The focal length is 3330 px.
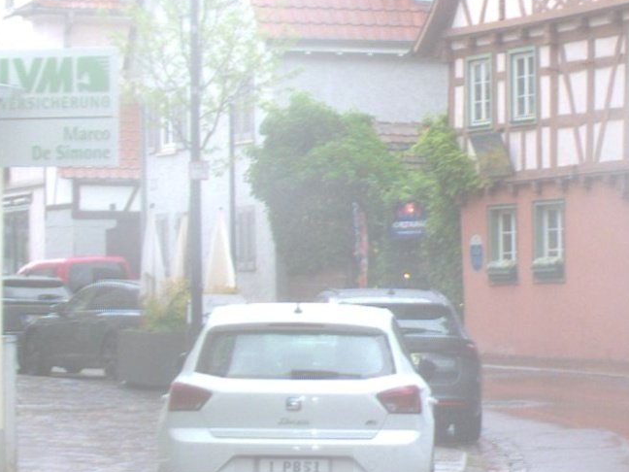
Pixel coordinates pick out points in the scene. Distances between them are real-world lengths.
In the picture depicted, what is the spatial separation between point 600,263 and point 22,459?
2933 centimetres

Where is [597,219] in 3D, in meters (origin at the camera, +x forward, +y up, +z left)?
(53.16, 0.25, -4.52)

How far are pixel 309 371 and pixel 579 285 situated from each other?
3405cm

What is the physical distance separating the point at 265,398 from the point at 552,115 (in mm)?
34700

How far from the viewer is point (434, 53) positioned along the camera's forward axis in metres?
64.8

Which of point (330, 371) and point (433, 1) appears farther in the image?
point (433, 1)

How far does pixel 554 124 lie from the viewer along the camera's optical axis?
5419 centimetres

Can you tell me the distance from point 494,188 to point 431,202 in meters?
2.72

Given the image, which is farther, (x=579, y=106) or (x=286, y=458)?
(x=579, y=106)

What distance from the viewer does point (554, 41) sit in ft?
178

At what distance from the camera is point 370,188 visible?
2379 inches

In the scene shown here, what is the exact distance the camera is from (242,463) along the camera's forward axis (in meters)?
20.0

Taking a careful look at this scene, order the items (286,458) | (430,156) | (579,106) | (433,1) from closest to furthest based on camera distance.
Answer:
(286,458) → (579,106) → (430,156) → (433,1)

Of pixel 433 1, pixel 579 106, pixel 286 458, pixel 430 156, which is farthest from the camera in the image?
pixel 433 1

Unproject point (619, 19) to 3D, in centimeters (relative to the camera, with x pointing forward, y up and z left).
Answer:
(5224, 336, -480)

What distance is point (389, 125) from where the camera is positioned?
61.6 m

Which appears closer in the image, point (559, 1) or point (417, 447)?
point (417, 447)

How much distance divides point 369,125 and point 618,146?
10.2m

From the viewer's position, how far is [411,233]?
197 feet

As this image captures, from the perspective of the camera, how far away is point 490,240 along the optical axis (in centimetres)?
5660

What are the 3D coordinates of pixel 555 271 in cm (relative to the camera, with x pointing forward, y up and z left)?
(5453, -58, -396)

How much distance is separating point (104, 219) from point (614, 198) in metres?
24.3

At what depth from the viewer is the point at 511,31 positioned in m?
55.6
